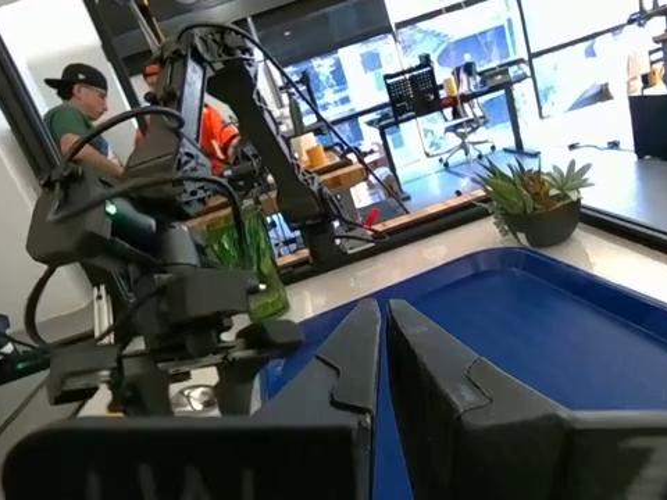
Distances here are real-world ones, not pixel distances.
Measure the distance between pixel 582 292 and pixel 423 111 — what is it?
3773mm

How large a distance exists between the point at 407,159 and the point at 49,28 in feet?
10.041

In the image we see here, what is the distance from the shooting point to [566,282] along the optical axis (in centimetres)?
46.4

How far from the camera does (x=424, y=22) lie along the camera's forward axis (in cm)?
418.1

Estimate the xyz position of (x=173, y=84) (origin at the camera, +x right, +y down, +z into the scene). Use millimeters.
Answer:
(-163, -170, 465)

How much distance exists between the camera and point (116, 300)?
0.746m

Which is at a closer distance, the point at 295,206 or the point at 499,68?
the point at 295,206

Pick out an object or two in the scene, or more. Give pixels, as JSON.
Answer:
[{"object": "table", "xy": [628, 278]}]

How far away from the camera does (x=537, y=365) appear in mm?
371

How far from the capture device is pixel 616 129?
3.731 meters

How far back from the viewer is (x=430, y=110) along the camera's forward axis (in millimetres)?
3955

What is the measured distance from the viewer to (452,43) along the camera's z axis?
13.823ft

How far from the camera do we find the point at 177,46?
488 mm

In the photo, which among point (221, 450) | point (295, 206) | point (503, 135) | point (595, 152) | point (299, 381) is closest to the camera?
point (221, 450)

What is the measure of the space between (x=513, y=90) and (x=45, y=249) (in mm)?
4576

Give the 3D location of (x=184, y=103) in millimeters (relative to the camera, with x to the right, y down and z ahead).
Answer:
(-147, -145, 451)

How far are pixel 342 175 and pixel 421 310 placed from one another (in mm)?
1258

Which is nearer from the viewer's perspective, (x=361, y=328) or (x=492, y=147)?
(x=361, y=328)
